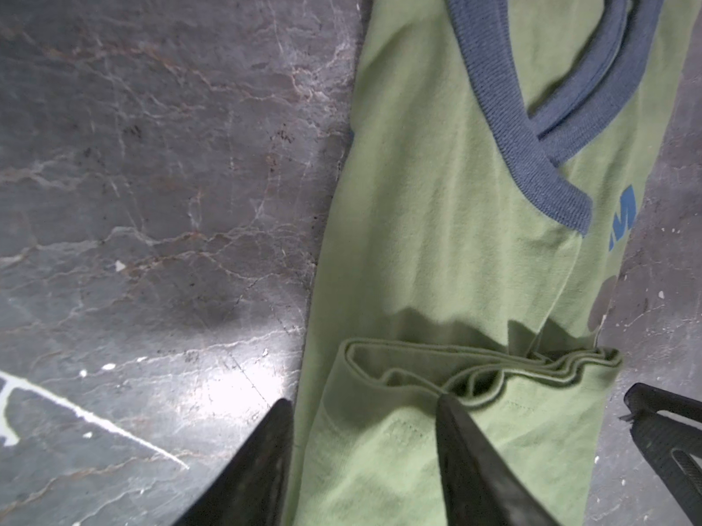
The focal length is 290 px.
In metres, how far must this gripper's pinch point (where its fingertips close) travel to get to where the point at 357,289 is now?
0.047

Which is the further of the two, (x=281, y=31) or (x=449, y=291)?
(x=449, y=291)

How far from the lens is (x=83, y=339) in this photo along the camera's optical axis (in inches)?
4.17

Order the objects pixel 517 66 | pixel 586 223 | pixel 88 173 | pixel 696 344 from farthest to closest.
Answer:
pixel 696 344, pixel 586 223, pixel 517 66, pixel 88 173

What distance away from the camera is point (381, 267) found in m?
0.121

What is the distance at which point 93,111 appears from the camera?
94 millimetres

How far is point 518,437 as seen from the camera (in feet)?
0.517

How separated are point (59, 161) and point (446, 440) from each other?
0.448ft

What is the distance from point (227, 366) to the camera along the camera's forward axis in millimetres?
122

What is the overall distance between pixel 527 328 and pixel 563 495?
0.413 ft

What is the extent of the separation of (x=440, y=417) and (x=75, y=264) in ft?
0.406

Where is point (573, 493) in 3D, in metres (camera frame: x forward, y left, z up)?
(0.192, -0.149, -0.143)

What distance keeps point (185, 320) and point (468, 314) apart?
4.68 inches

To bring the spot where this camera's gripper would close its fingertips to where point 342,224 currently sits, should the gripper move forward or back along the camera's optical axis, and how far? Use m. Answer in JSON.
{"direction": "forward", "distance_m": 0.023}

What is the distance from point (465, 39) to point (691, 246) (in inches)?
10.20

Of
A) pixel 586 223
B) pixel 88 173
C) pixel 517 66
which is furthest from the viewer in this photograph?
pixel 586 223

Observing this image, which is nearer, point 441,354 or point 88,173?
point 88,173

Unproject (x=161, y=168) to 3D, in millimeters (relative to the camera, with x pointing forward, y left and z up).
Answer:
(103, 64, 30)

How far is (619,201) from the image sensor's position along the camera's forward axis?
0.519ft

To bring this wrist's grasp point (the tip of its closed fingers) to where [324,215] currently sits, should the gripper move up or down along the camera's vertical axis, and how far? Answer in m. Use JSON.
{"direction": "up", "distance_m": 0.067}

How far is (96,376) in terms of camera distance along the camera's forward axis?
0.109 metres

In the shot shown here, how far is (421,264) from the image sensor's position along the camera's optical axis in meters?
0.123

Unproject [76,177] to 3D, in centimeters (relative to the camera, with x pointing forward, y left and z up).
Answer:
(9.6, 8.6, 2.5)

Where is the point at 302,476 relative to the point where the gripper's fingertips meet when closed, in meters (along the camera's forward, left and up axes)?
(0.027, 0.023, -0.032)

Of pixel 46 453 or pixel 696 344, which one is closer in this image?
pixel 46 453

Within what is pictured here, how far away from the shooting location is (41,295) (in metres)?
0.100

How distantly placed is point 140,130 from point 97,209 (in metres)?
0.028
